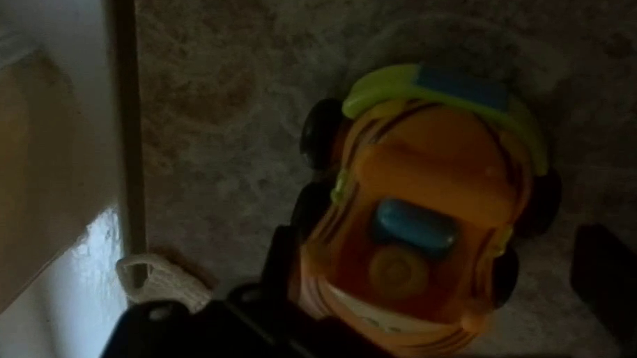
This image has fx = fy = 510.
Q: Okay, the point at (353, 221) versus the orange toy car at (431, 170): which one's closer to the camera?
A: orange toy car at (431, 170)
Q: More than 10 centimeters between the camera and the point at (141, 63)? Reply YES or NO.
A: YES.
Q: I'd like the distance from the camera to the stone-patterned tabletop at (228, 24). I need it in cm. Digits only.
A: 20.8
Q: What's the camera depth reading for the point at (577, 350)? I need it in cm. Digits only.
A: 24.6
